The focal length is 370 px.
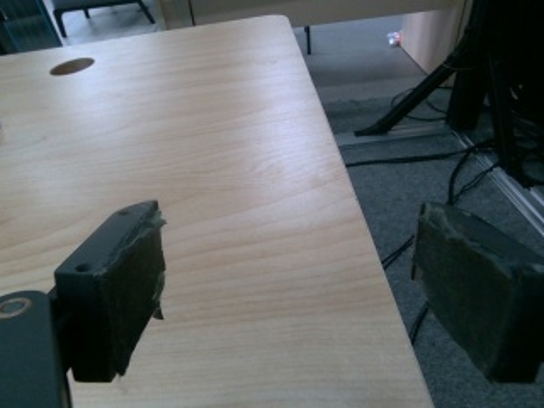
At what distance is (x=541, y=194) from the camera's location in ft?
3.577

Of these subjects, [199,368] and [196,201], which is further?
[196,201]

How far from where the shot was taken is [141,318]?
0.264ft

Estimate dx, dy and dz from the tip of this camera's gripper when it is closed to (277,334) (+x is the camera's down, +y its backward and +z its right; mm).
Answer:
(44, -30, -2)

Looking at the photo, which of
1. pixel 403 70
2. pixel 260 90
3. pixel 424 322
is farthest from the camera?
pixel 403 70

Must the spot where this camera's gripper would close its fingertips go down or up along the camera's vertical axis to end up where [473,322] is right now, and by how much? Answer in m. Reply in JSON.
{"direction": "down", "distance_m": 0.017}

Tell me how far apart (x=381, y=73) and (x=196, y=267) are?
1861 millimetres

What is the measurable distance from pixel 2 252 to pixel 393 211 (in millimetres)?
1040

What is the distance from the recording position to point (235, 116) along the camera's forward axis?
0.276 m

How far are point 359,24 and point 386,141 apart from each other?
1.399m

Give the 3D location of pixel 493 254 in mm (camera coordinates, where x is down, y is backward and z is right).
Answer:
(9, -71, 42)

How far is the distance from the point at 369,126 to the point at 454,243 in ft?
4.702

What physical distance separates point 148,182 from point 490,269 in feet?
0.640

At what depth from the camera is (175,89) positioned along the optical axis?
326 millimetres

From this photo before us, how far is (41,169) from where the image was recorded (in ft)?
0.813

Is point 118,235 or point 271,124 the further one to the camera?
point 271,124

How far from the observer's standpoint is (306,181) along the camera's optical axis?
0.691 ft

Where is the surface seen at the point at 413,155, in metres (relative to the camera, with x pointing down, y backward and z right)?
(-0.167, -1.290, 0.487)

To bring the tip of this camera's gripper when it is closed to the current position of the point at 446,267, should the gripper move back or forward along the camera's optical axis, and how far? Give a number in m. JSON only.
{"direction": "back", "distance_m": 0.029}

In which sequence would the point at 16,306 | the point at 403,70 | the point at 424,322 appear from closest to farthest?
the point at 16,306
the point at 424,322
the point at 403,70

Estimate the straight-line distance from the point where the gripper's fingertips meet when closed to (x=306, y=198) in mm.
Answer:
89

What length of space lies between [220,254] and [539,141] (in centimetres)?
132.7

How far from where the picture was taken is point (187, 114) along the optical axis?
28.6 cm

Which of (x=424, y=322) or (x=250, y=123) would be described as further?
(x=424, y=322)

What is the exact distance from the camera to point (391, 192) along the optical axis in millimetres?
1165

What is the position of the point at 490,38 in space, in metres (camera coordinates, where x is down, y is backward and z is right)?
(-0.508, -1.149, 0.667)

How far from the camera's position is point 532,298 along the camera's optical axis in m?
0.065
